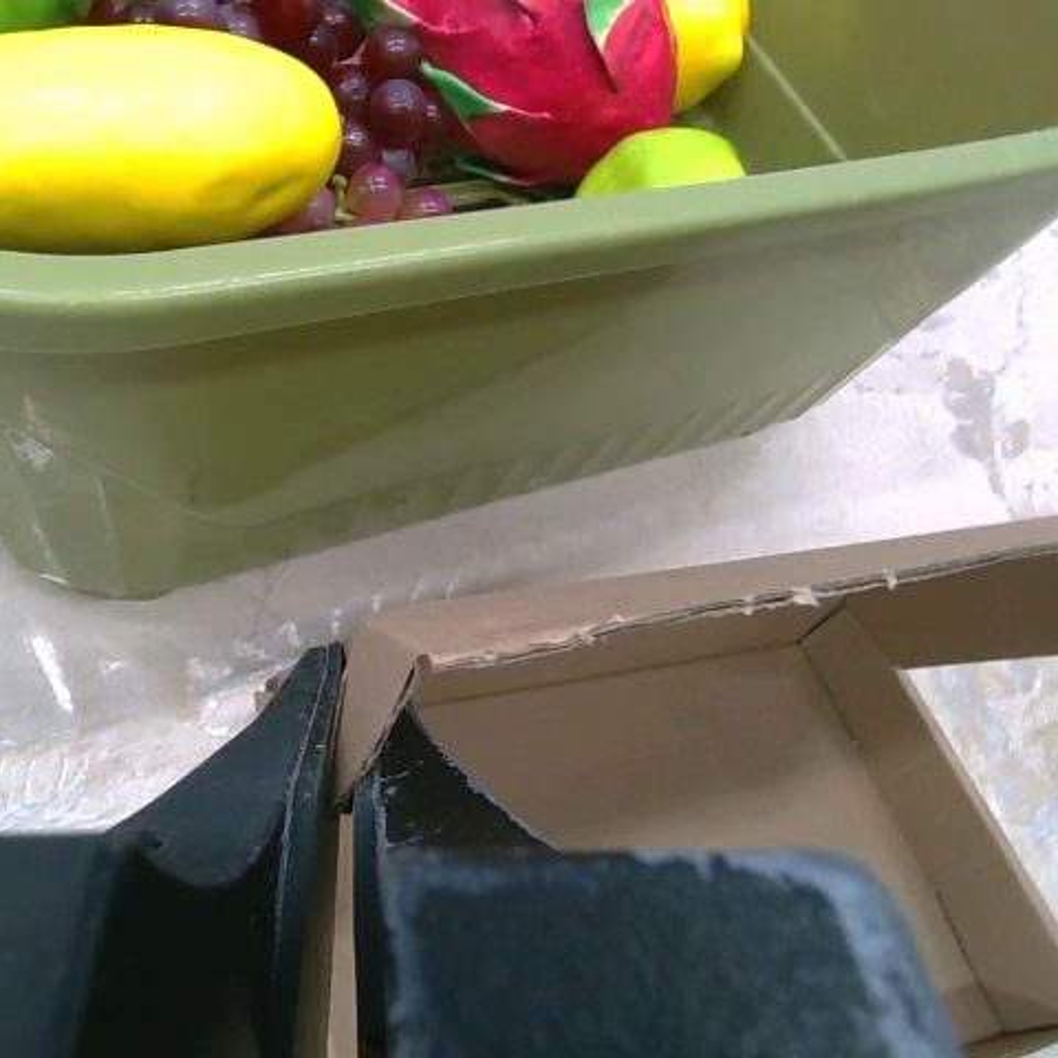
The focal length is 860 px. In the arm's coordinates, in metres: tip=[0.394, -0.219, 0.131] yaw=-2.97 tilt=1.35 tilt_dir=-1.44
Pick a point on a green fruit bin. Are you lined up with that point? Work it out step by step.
Green fruit bin: pixel (150, 424)
Going straight down, the gripper lands at: (294, 812)
Offset right in the image ≈ -0.039 m
Offset up in the image ≈ 0.044 m
Image right, in the arm's axes = (cos(yaw), sin(yaw)) = (cos(-2.97), sin(-2.97)) = (-0.985, -0.171)
Image up, in the arm's axes = (-sin(yaw), cos(yaw)) = (0.171, -0.985)
Move = offset right * image right + offset up * image up = -0.039 * (-0.985, -0.171) + 0.044 * (0.171, -0.985) = (0.046, -0.037) m
New position = tip + move = (0.394, -0.219) + (0.046, -0.037) = (0.440, -0.256) m
Distance to move = sqrt(0.046^2 + (-0.037)^2) = 0.059 m
Lined up (within 0.02 m)? 0.059 >= 0.02, so no
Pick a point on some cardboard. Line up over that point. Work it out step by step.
Cardboard: pixel (708, 706)
Going straight down, the gripper lands at: (294, 812)
Offset right in the image ≈ 0.139 m
Offset up in the image ≈ 0.039 m
Image right, in the arm's axes = (cos(yaw), sin(yaw)) = (cos(-2.97), sin(-2.97)) = (-0.985, -0.171)
Image up, in the arm's axes = (-sin(yaw), cos(yaw)) = (0.171, -0.985)
Move = offset right * image right + offset up * image up = 0.139 * (-0.985, -0.171) + 0.039 * (0.171, -0.985) = (-0.130, -0.062) m
New position = tip + move = (0.394, -0.219) + (-0.130, -0.062) = (0.264, -0.281) m
Distance to move = sqrt((-0.130)^2 + (-0.062)^2) = 0.144 m
Lined up before the move (within 0.02 m)? 0.144 >= 0.02, so no
